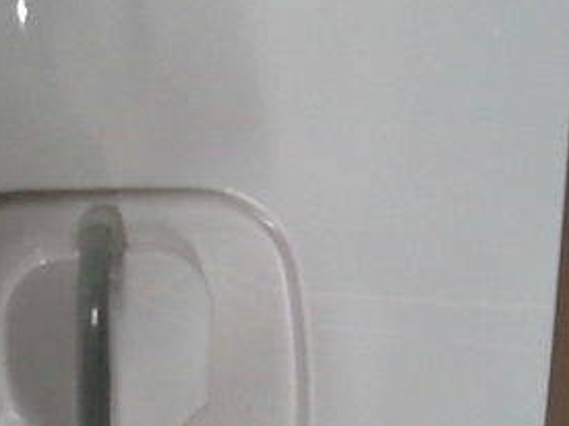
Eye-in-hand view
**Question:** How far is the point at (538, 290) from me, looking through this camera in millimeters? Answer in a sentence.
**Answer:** Seen from the camera, the point at (538, 290) lies at a depth of 220 millimeters.

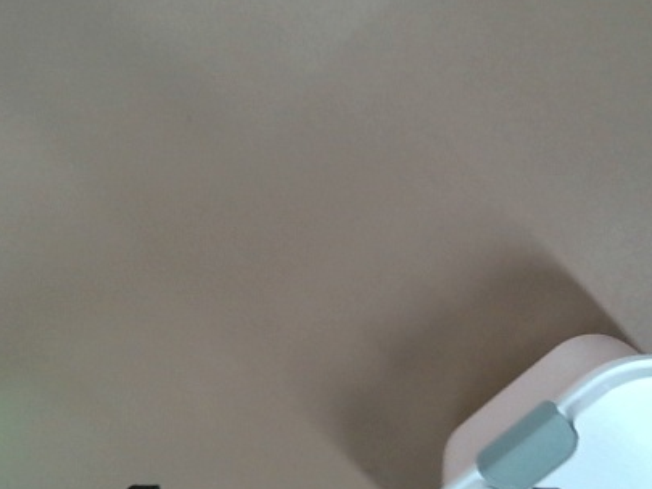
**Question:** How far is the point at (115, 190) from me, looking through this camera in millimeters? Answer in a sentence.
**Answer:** Seen from the camera, the point at (115, 190) lies at a depth of 548 millimeters.

